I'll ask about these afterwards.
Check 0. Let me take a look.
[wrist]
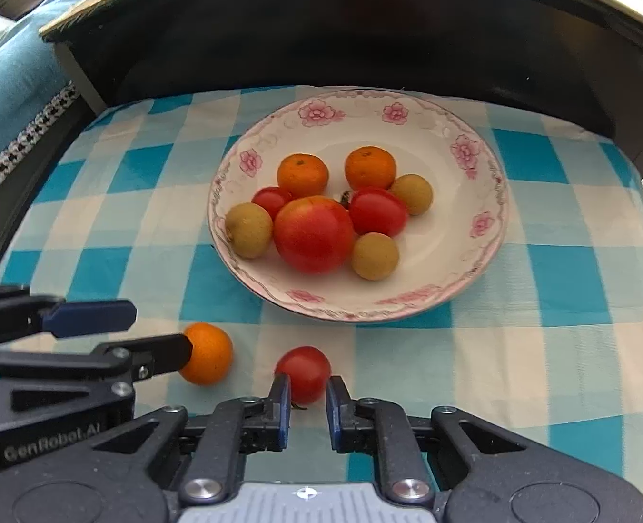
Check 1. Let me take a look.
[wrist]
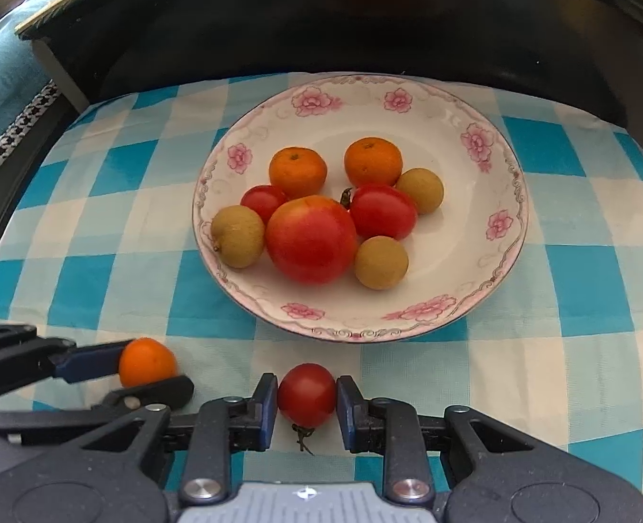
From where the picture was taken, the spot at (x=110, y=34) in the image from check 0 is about 0.256 metres away.
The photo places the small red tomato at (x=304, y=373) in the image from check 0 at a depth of 0.150 metres.
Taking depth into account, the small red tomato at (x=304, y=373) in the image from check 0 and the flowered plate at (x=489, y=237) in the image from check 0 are 0.119 metres apart.
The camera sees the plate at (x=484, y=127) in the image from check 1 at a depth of 0.187 metres.
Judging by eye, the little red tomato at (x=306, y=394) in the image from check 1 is 0.126 metres from the camera.
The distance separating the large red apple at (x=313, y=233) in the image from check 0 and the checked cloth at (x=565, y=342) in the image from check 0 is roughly 0.158 metres.
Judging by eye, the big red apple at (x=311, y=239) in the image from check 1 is 0.156 metres from the camera.
